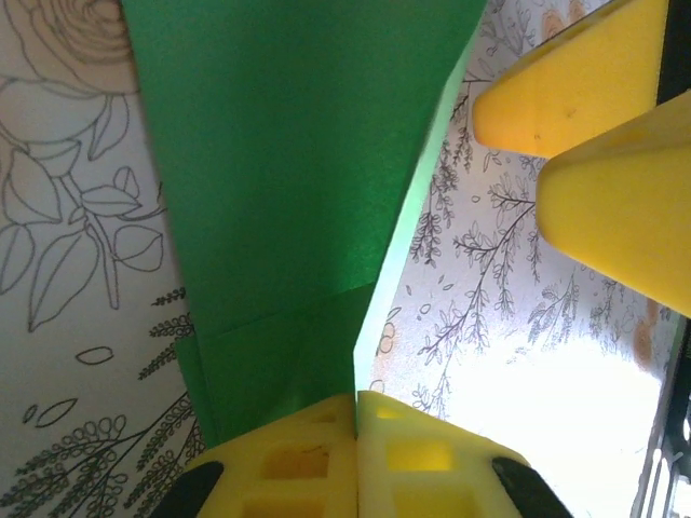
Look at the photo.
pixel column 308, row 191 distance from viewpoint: 10.5 centimeters.
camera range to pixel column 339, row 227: 11.1 centimeters.
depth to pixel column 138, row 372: 7.8 centimeters.
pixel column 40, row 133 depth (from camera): 7.0 centimeters.
